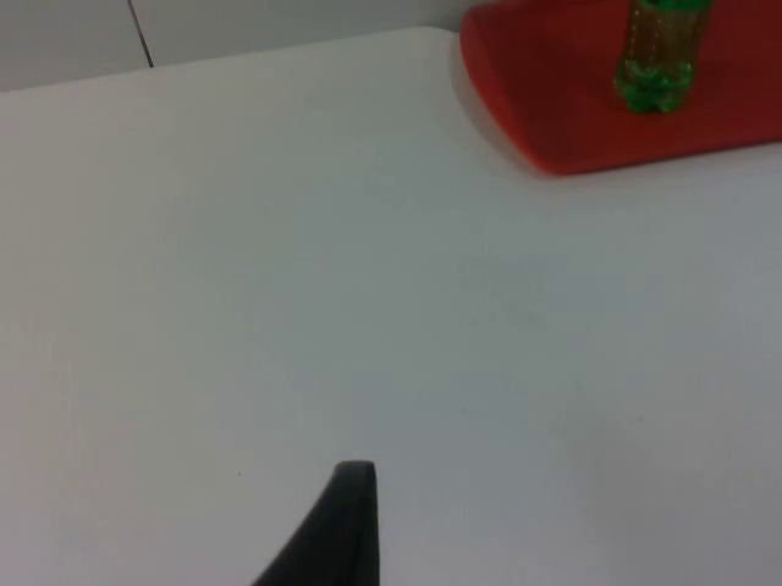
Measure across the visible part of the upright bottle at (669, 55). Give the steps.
Real span: about 5.8 cm
Edges: (624, 45), (695, 61)
Apparent span = sqrt((695 - 624)^2 + (61 - 45)^2) = 73 px
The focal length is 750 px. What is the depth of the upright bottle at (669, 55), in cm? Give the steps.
Distance = focal length * real span / apparent span = 750 * 5.8 / 73 = 59.6 cm
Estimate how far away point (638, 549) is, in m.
0.41
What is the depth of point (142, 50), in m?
0.71
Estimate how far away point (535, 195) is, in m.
0.59
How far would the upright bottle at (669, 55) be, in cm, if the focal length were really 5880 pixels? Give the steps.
Distance = focal length * real span / apparent span = 5880 * 5.8 / 73 = 467.2 cm
